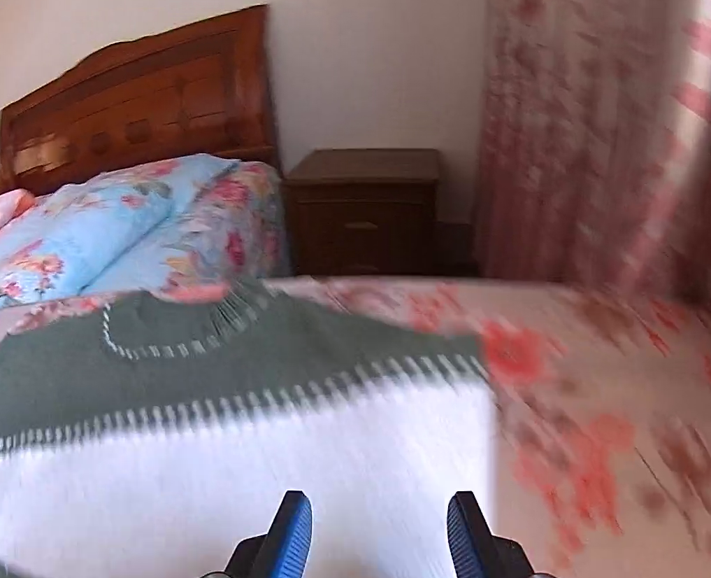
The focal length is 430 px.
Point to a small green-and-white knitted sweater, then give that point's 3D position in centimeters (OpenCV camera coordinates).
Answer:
[194, 389], at (-9.3, 5.4, 22.9)

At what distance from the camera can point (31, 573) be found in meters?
0.13

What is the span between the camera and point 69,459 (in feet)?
0.62

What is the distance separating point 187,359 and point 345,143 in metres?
1.43

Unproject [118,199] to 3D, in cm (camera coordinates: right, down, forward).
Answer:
(-58.8, -25.5, 95.7)

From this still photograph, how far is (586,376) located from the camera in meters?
0.24

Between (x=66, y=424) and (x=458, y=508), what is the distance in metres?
0.24

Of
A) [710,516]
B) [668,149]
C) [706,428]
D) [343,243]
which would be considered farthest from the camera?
[343,243]

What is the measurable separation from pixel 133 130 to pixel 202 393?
64.70 inches

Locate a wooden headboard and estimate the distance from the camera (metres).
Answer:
[145,95], 1.419 metres

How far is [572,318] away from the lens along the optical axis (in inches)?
11.29

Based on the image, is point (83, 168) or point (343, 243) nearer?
point (343, 243)

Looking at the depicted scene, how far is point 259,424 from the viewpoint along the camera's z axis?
0.20 metres

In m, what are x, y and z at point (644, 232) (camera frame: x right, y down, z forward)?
(0.226, -0.058, 0.287)

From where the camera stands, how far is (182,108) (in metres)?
1.43

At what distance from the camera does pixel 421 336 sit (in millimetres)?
245

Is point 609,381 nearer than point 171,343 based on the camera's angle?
Yes

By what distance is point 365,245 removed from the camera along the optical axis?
1.35 m

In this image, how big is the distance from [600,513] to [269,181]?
1.38 meters

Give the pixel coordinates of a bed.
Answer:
(669, 403)
